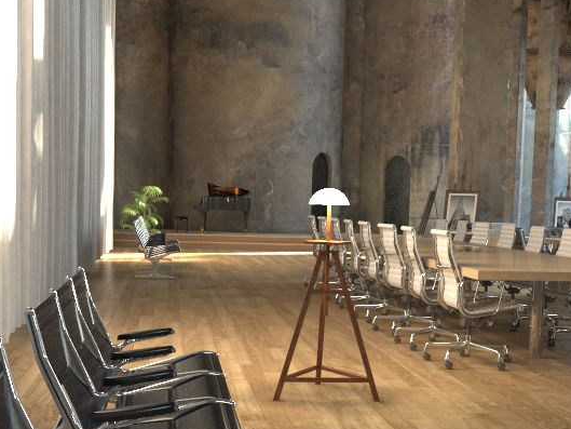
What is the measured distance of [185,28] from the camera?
26824 mm

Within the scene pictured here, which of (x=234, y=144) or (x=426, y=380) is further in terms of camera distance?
(x=234, y=144)

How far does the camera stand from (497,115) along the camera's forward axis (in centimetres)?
2012

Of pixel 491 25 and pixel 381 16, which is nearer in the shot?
pixel 491 25

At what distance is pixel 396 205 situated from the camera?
89.9 feet

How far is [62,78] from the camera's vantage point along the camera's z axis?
36.0 ft

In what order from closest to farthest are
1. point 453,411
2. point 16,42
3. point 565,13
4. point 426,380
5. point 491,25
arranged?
point 453,411
point 426,380
point 16,42
point 491,25
point 565,13

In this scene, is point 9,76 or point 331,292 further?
point 9,76

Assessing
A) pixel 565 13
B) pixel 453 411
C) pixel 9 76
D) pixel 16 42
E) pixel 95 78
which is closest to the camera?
pixel 453 411

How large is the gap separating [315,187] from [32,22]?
19024mm

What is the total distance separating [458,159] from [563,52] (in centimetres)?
429

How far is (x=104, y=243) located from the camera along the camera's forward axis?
18.4 meters

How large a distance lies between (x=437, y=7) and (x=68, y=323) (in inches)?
956

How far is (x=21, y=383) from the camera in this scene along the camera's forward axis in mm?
6050

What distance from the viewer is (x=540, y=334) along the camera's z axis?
7.49 metres

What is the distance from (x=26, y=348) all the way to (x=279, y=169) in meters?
18.9

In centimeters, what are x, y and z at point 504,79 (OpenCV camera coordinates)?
(465, -285, 2013)

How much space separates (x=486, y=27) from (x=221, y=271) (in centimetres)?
828

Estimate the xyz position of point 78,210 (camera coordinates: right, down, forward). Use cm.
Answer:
(-303, -5, 1416)

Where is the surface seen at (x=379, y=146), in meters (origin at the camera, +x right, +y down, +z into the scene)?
(2.73, -1.95, 27.58)

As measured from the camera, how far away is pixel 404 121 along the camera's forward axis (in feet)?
88.7

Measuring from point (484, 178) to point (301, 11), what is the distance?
8.62 metres

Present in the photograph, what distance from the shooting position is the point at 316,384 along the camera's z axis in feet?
20.4
